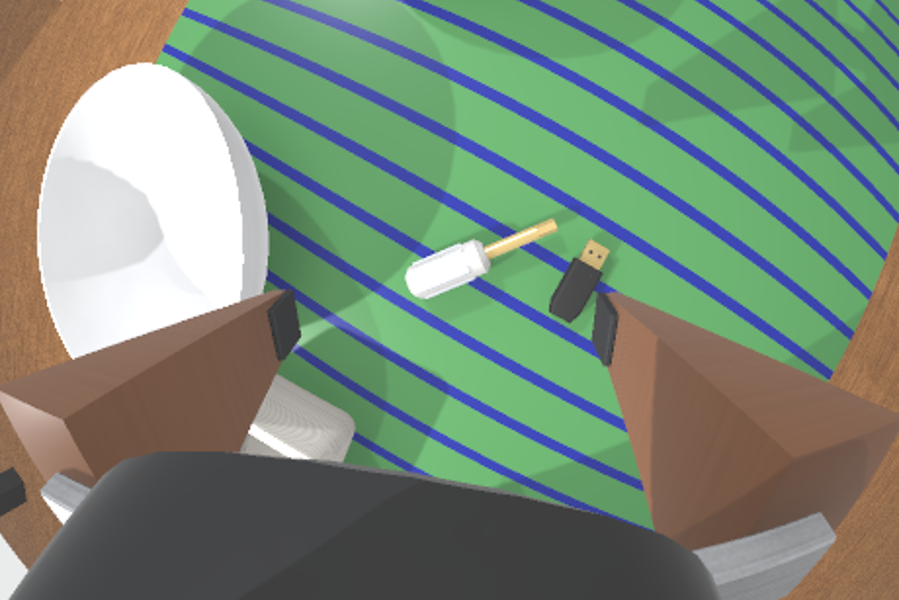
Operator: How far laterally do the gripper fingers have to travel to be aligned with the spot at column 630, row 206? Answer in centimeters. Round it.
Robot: right: 9
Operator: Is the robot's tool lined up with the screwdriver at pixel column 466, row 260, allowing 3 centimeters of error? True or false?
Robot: true
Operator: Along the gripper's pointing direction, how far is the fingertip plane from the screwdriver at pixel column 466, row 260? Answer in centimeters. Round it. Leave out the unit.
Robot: 9
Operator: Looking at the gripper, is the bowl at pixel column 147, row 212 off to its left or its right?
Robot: left
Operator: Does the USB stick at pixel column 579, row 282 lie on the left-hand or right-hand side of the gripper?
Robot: right
